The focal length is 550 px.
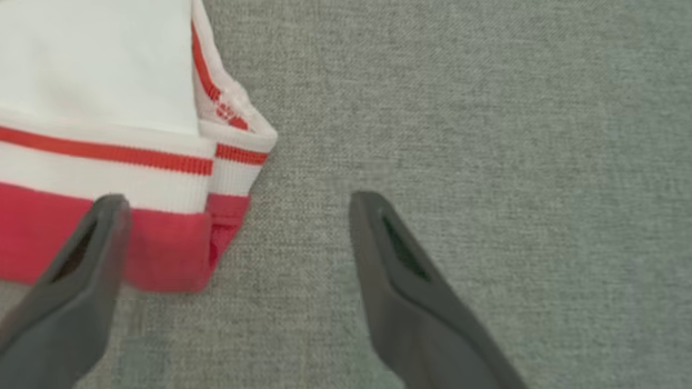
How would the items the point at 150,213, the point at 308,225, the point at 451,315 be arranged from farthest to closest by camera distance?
1. the point at 308,225
2. the point at 150,213
3. the point at 451,315

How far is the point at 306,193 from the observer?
0.15 m

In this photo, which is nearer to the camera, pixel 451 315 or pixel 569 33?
pixel 451 315

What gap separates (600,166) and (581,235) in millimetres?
23

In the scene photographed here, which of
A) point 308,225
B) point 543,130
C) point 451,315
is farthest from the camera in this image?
point 543,130

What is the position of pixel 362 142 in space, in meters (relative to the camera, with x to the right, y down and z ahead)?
(0.004, -0.014, 0.156)

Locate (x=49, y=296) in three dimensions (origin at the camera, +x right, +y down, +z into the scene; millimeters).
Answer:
(-43, 15, 74)

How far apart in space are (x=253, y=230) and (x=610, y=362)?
95 millimetres

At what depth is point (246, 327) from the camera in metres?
0.13

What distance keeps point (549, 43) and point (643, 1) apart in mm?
44

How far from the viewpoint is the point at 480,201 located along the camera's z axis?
0.16 meters

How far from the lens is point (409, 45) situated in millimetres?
171

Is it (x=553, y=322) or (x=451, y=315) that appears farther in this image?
(x=553, y=322)

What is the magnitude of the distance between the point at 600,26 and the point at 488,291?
100mm

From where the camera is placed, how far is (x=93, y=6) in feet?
0.43

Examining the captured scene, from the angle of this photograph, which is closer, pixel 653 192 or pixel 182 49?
pixel 182 49

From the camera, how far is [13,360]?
0.207ft

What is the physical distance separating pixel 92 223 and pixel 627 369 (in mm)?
137

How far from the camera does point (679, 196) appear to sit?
17.9 centimetres

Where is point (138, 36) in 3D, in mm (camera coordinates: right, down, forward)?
(-52, -40, 129)

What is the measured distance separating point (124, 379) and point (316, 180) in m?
0.07

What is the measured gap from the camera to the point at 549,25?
0.19 metres

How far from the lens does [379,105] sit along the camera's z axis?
16.1 cm
